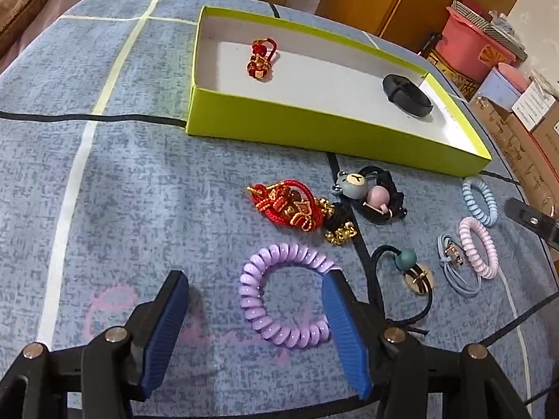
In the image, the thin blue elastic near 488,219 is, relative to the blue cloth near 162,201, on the right.
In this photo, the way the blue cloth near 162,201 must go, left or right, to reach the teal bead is right.
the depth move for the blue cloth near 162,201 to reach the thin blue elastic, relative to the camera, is farther
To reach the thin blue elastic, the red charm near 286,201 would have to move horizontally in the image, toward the right.
